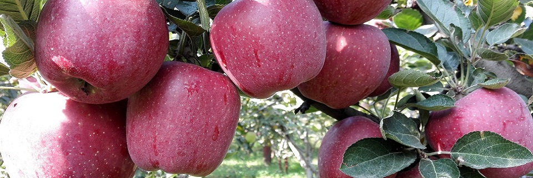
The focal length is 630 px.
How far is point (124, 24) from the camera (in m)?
0.383
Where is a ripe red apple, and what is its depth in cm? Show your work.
Position in the image: (349, 65)
Edges: (321, 102), (378, 29)
Size in pixels = √((378 − 321)² + (102 − 29)²) = 93 px
Physical size ≈ 6.9 cm
Depth = focal length × physical size ÷ size in pixels = 630 × 6.9 ÷ 93 = 46.7 cm
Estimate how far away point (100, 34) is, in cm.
37.8
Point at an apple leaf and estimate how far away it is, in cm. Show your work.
Position in the image: (413, 43)
Edges: (383, 29), (440, 60)
Size in pixels = √((440 − 383)² + (60 − 29)²) = 65 px
Physical size ≈ 5.5 cm
Depth = focal length × physical size ÷ size in pixels = 630 × 5.5 ÷ 65 = 53.3 cm
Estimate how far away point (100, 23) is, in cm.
38.0
